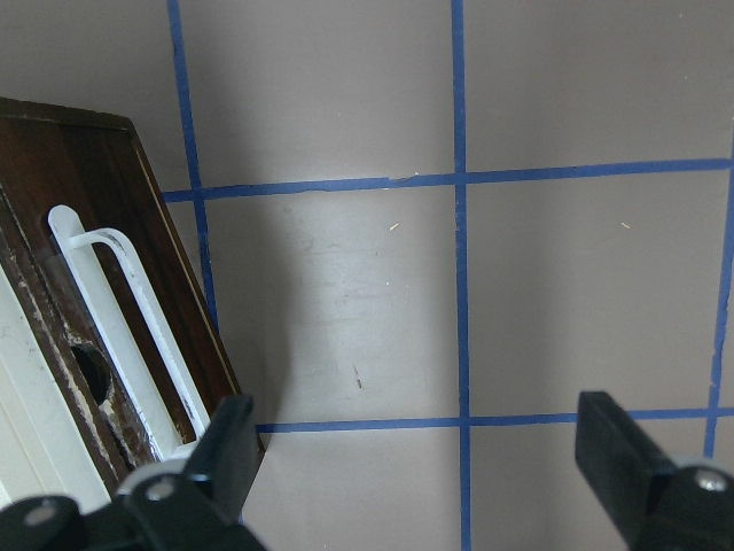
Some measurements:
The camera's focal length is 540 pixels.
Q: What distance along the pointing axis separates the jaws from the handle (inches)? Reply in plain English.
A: About 6.9 inches, forward only.
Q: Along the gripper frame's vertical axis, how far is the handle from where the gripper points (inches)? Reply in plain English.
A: Approximately 0.9 inches up.
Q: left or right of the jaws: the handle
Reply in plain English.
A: Left for the handle.
